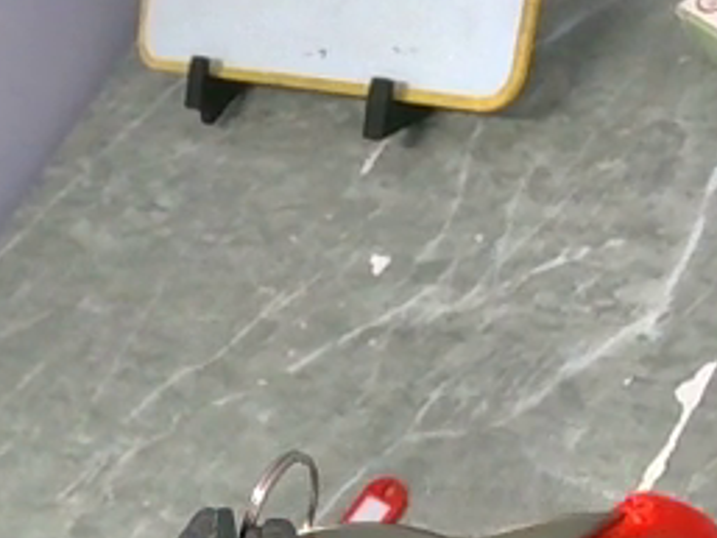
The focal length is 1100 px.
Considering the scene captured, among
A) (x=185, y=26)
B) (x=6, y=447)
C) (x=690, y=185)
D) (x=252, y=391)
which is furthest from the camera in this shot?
(x=185, y=26)

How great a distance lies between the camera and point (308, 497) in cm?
48.7

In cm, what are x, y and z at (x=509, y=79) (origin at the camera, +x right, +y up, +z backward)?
(6.9, 8.6, -53.0)

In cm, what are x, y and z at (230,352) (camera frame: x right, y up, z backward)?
(-6.7, -4.4, -56.7)

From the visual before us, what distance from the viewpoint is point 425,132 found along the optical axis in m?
0.588

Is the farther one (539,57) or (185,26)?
(185,26)

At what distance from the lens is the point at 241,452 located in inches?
20.63

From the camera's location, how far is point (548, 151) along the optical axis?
0.537m

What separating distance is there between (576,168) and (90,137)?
0.372 m

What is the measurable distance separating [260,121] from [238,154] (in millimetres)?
25

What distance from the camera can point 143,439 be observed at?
56.3cm

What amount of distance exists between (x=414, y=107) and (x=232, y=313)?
14.2 cm

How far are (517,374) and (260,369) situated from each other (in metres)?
0.141

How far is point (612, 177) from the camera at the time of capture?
0.508 metres

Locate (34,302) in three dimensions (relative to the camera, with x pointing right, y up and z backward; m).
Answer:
(-0.204, -0.022, -0.684)

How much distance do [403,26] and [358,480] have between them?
235 millimetres

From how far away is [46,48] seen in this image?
2.563ft

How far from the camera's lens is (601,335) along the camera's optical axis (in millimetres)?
462

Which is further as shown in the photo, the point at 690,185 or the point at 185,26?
the point at 185,26

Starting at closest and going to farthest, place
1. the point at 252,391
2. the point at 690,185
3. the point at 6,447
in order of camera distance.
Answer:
the point at 690,185, the point at 252,391, the point at 6,447

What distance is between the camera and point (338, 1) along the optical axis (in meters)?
0.603

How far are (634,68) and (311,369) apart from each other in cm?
20.8
